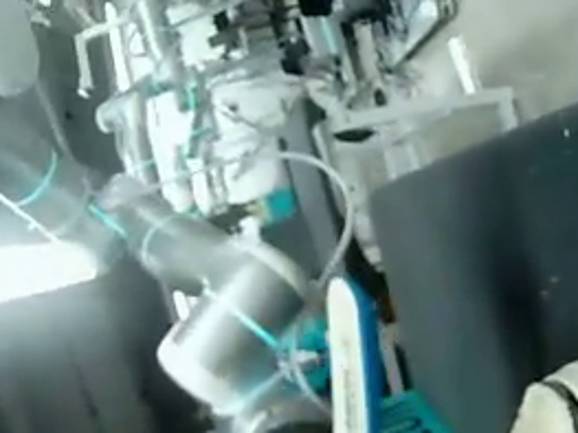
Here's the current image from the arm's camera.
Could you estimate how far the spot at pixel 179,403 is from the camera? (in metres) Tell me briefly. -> The depth is 6.17 m.
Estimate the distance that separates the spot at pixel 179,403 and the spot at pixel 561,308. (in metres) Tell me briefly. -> They're about 6.69 m apart.
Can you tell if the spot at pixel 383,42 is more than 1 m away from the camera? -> yes
